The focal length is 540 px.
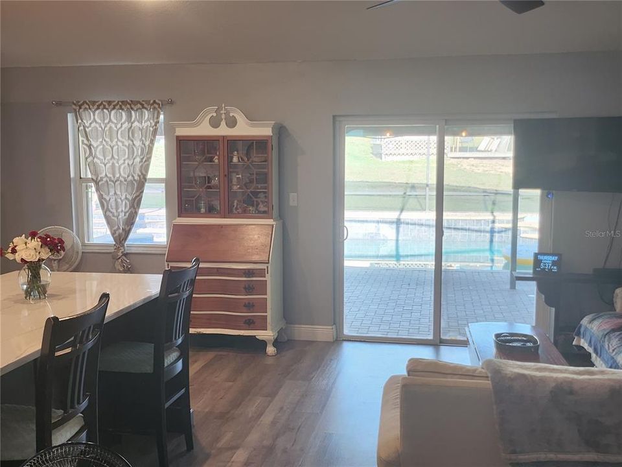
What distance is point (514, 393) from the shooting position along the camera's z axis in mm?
1789

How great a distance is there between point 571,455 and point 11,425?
77.7 inches

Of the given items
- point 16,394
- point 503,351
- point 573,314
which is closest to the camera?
point 16,394

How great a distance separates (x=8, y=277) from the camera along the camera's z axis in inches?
131

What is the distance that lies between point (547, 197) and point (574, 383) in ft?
10.1

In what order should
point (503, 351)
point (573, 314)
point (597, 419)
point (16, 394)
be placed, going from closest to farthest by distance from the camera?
point (597, 419)
point (16, 394)
point (503, 351)
point (573, 314)

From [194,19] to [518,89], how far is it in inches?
104

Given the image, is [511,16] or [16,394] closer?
[16,394]

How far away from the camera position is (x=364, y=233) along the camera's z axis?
4934mm

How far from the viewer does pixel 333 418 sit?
3.36m

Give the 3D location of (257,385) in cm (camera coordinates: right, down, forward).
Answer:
(-38, 109, 390)

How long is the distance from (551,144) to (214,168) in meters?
2.79

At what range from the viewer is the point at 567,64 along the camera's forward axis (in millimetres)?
4375

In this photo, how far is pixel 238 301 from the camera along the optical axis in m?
4.54

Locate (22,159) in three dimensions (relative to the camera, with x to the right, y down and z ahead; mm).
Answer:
(-2796, -712, 5270)

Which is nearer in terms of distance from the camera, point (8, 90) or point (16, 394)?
point (16, 394)

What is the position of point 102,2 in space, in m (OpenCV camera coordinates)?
(-1.28, -1.41, 3.33)

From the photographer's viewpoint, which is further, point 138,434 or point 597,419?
point 138,434

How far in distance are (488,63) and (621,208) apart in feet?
5.21

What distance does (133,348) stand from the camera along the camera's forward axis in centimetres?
283

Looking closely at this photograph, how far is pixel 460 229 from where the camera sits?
477 cm

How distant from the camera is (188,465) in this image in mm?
2795

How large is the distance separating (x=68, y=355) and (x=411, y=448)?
125 centimetres
